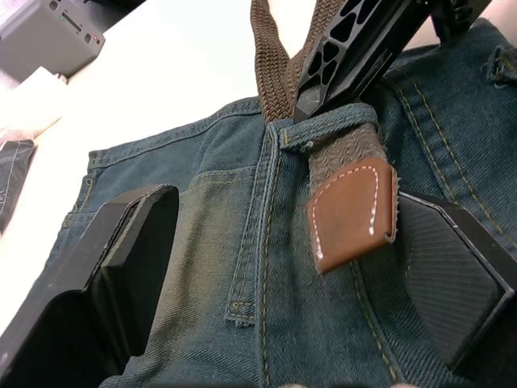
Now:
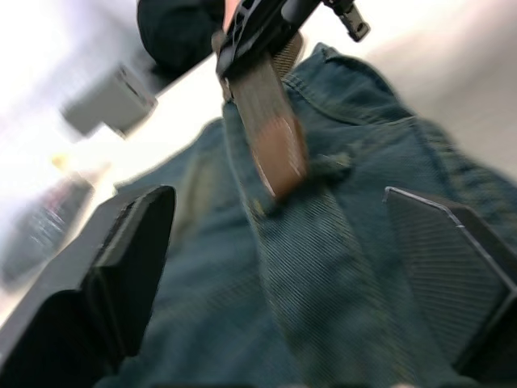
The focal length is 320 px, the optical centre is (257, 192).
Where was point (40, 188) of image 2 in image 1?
out of view
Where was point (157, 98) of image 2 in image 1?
[103, 33]
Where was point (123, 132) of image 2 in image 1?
[67, 78]
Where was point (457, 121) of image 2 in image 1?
hidden
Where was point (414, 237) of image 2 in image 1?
on the gripper
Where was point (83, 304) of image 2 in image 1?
on the gripper
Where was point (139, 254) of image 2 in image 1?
on the gripper
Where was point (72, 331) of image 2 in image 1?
on the gripper
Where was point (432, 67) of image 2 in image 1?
hidden
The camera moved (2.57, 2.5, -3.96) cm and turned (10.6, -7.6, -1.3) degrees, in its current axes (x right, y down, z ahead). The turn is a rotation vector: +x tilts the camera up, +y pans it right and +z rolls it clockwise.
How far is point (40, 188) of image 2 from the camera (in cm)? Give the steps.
Match in image 1: out of view, so can't triangulate
Depth by eye ≈ 58.1 cm
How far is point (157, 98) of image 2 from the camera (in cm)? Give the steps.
Match in image 1: (103, 33)
Lens distortion: small
With the camera's turn undone = (103, 33) rotated by (-10.6, 7.6, 1.3) degrees = (163, 105)
Parallax in y = 105 − 98 = 7 px, too small to triangulate
Depth by eye ≈ 74.0 cm
